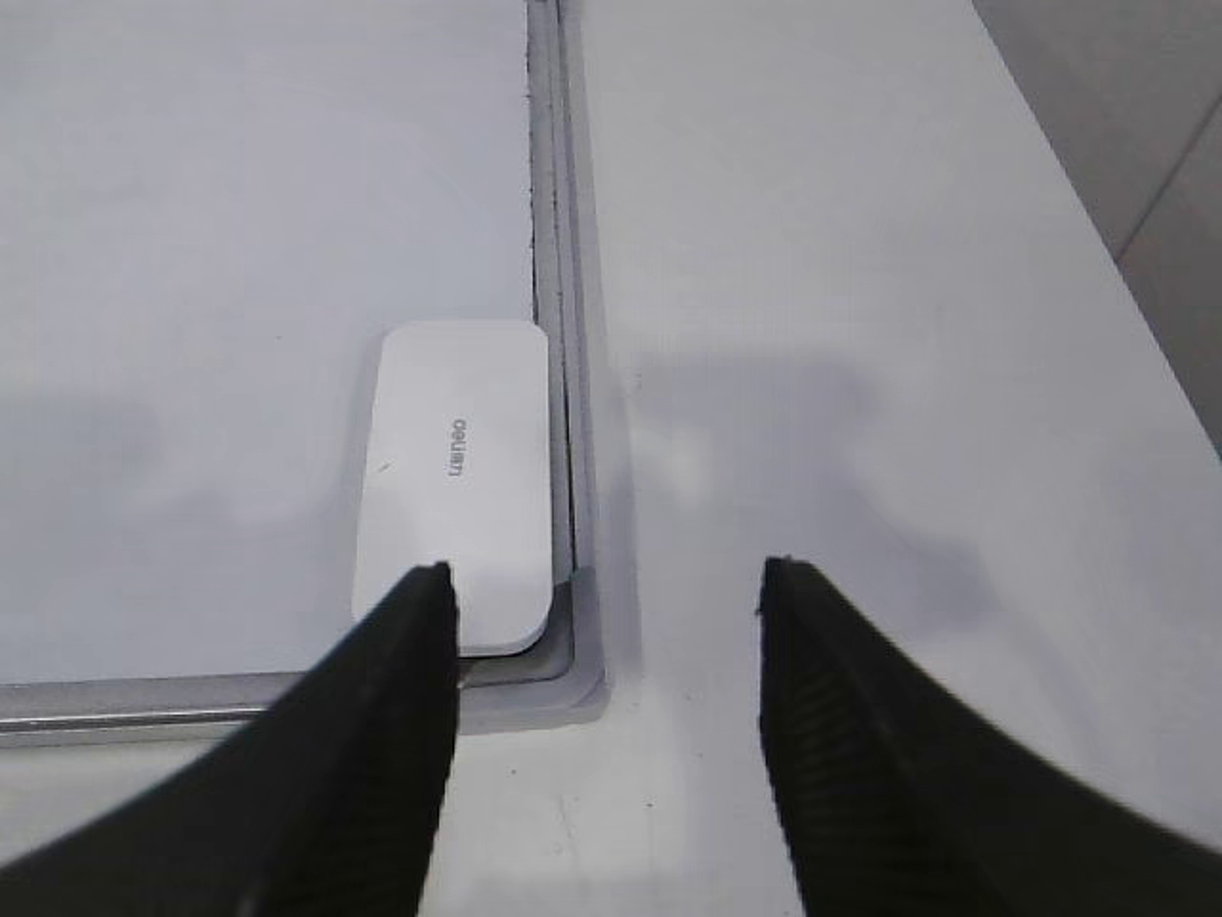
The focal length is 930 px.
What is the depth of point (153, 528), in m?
0.327
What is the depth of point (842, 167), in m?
0.464
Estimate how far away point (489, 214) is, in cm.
42.5
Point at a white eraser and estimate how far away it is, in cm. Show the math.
Location: (455, 459)
Edges: (363, 488), (548, 488)
Size in pixels = 548 − 363 = 185 px
Real size ≈ 5.9 cm
Distance = focal length × real size / size in pixels = 930 × 5.9 / 185 = 29.7 cm
